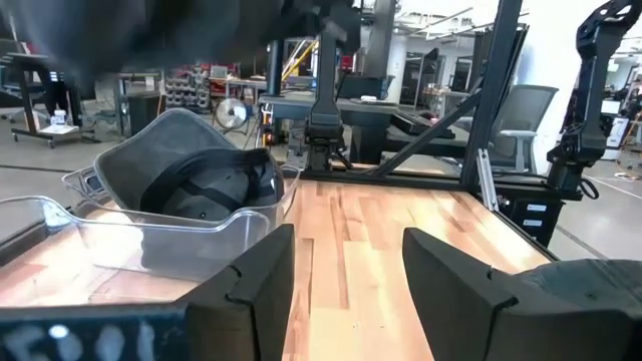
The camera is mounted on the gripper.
Please report the distance between the lens and the spot at (153, 134). Answer: 0.421 metres
Taking the spot at (46, 282) as the closer one, how much farther is the spot at (224, 161)? Answer: 0.102 metres
Depth-wise, the spot at (419, 274) or the spot at (320, 271): which comes first? Answer: the spot at (419, 274)
Tell me: the spot at (260, 250) or the spot at (72, 259), which is nearer the camera? Answer: the spot at (260, 250)
Straight-line distance, the spot at (260, 250) to the spot at (72, 259)? Answer: 0.399 metres
